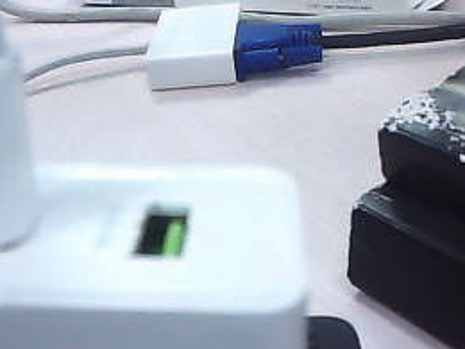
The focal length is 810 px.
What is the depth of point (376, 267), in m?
0.21
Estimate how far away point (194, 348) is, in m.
0.07
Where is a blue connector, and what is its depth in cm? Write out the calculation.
Location: (263, 45)
Edge pixels: (235, 50), (321, 50)
Apparent size = 321 - 235 = 86 px
True size ~ 3.6 cm
Distance from the camera = focal length * true size / apparent size = 810 * 3.6 / 86 = 33.9 cm
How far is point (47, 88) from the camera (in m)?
0.38
